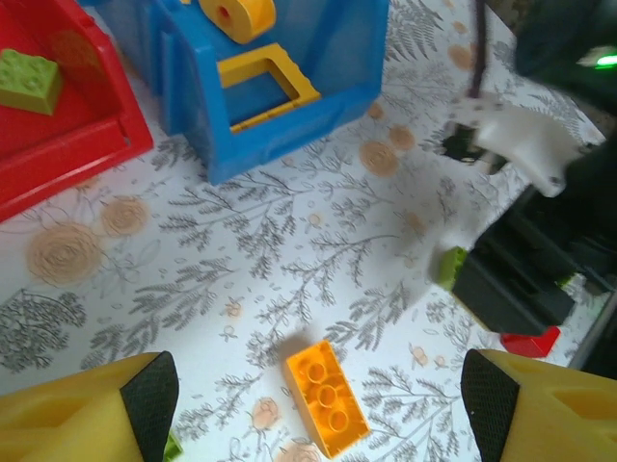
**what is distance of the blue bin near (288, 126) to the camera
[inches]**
Around 10.3 inches.

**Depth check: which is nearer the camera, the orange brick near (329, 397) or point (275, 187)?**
The orange brick near (329, 397) is the nearer one.

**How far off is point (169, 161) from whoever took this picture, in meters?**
I'd say 0.280 meters.

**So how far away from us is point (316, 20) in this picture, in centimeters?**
It's roughly 30.0 centimeters from the lens.

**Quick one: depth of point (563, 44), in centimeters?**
The camera is 12.9 centimeters from point (563, 44).

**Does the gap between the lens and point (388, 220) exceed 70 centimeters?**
no

